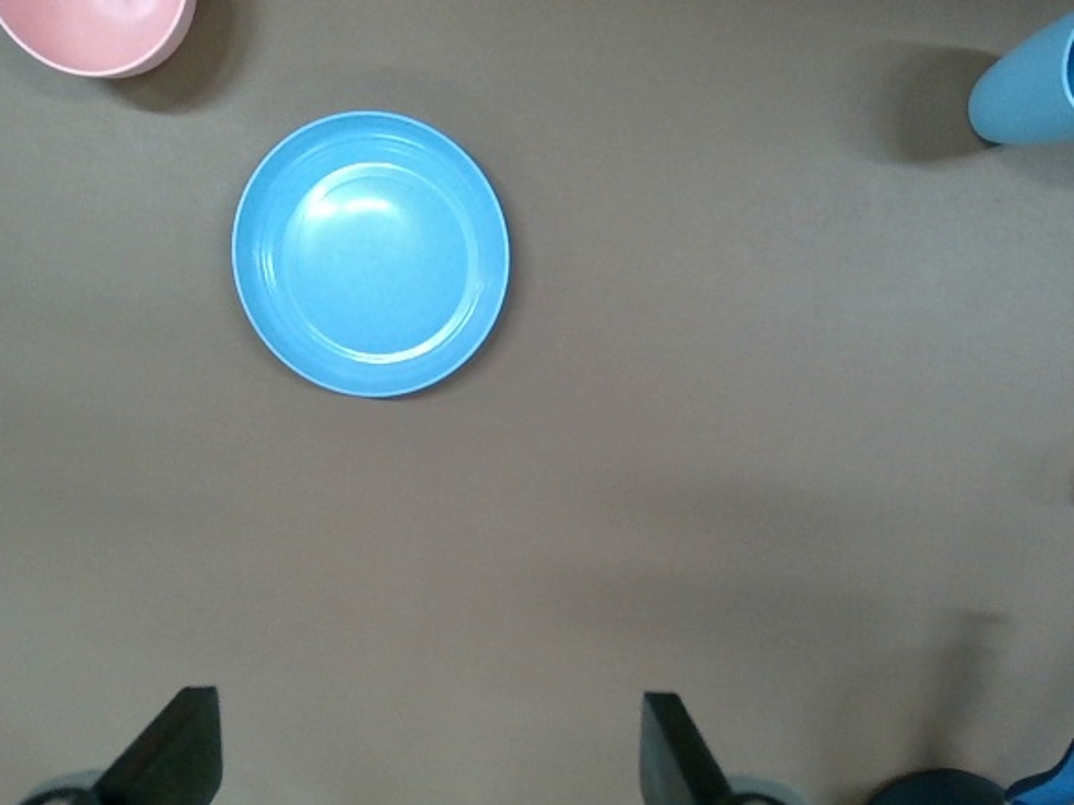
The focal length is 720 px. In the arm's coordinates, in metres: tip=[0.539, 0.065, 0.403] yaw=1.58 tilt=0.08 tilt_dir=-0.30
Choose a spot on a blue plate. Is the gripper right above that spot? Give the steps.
Blue plate: at (371, 240)
Spot straight below the gripper: (478, 425)
Offset right in the picture ≈ -0.076 m
Offset up in the picture ≈ 0.141 m
Picture right, in the arm's axes = (cos(yaw), sin(yaw)) = (cos(1.58), sin(1.58)) = (-0.009, 1.000)
Picture up, in the arm's axes = (-sin(yaw), cos(yaw)) = (-1.000, -0.009)
Move = offset right × picture right + offset up × picture up = -0.076 × (-0.009, 1.000) + 0.141 × (-1.000, -0.009) = (-0.140, -0.077) m
Goal = tip + move = (0.539, 0.065) + (-0.140, -0.077) = (0.399, -0.012) m
Length of the move = √((-0.140)² + (-0.077)²) = 0.160 m
Lined up (within 0.02 m)? 0.160 ≥ 0.02, so no
